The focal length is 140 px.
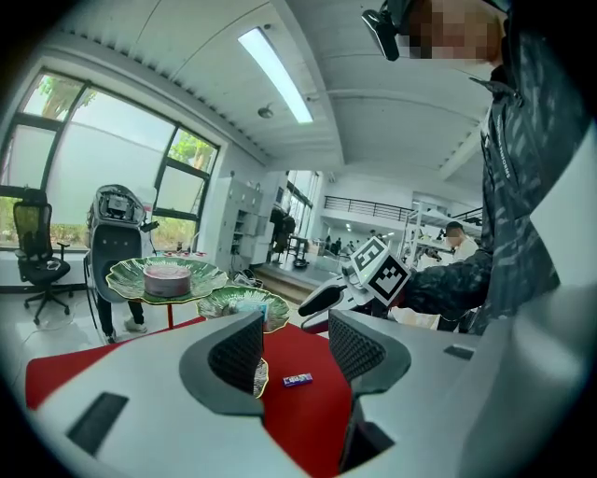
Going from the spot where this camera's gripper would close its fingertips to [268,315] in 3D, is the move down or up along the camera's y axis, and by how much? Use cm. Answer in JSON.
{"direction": "down", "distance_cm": 10.9}

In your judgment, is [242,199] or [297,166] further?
[297,166]

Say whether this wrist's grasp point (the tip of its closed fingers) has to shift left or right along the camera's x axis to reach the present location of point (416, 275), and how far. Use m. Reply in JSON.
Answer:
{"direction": "right", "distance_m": 0.207}

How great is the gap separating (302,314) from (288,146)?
10.590 feet

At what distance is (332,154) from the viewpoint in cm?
261.4

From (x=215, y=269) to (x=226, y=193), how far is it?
2.359 m

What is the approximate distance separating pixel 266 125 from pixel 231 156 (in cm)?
92.2

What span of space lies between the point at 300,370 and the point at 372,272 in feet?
1.178

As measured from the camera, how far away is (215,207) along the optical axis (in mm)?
2269

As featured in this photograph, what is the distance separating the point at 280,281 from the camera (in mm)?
2721

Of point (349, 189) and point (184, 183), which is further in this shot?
point (349, 189)

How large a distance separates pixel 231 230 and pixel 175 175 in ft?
4.650

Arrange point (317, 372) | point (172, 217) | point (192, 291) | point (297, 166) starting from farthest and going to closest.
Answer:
point (297, 166) → point (172, 217) → point (317, 372) → point (192, 291)

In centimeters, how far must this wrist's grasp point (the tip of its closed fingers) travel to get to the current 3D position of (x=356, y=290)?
14.2

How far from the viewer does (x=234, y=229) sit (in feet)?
8.170

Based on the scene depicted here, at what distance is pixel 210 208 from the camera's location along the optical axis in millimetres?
2326

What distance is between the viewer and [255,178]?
316.5 cm

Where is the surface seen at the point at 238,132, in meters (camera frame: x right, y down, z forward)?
(-1.145, -2.149, 2.248)

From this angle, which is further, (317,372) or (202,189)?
(202,189)

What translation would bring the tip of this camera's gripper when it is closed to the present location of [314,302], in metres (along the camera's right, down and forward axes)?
(0.028, 0.066, 0.154)

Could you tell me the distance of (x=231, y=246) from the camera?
2592 millimetres

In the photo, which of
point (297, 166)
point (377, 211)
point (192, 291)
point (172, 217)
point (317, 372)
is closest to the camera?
point (192, 291)

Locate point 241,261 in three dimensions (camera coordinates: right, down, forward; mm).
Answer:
(-1151, 427, 2799)

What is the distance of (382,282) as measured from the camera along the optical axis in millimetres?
181

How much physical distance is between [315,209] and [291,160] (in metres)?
2.277

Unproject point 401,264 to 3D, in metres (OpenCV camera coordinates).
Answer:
(0.154, 0.034, 0.178)

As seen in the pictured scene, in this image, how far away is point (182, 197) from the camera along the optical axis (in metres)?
2.112
